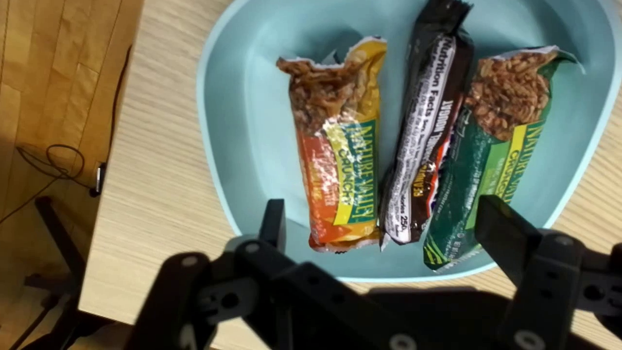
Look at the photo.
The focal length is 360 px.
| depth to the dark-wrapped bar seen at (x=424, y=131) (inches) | 6.3 |
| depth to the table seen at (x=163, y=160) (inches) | 8.8 |
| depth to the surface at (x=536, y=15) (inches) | 6.2 |
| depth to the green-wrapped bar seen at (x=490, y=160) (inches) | 6.6 |
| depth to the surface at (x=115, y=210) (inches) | 9.9 |
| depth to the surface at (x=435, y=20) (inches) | 5.8 |
